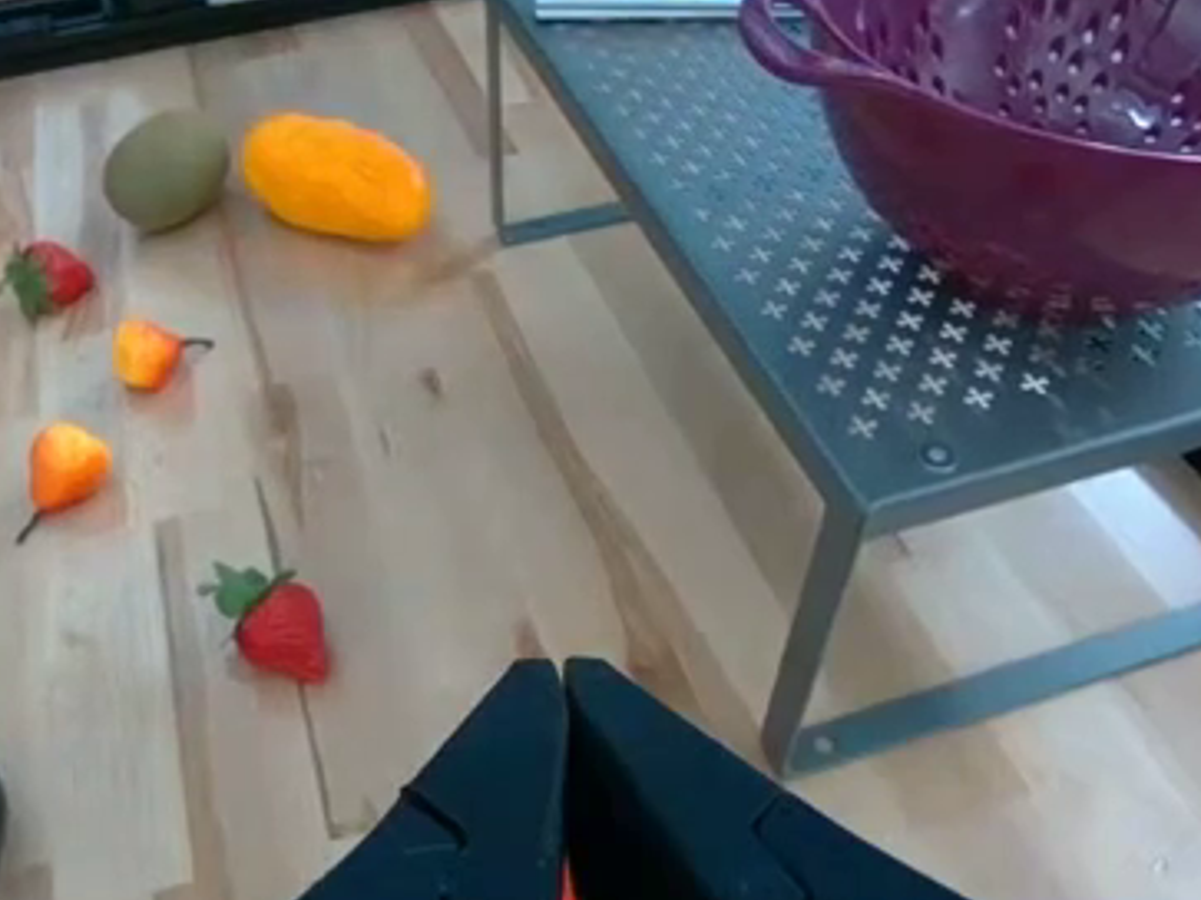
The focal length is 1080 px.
> Suppose the picture is mirrored top-to-bottom. Is the colander then to the right or left of the small round fruit near [163, 173]?
right
> Shifting my gaze from the colander to the small round fruit near [163, 173] in this shot, do my eyes move left or right?
left
> After exchanging the positions of the small round fruit near [163, 173] and the colander, would the camera see the colander as the more distant of the two?
yes
> Suppose one were moved onto the camera's line of sight to the other, both keeping their distances. Which of the small round fruit near [163, 173] or the colander would do the blocking?
the colander
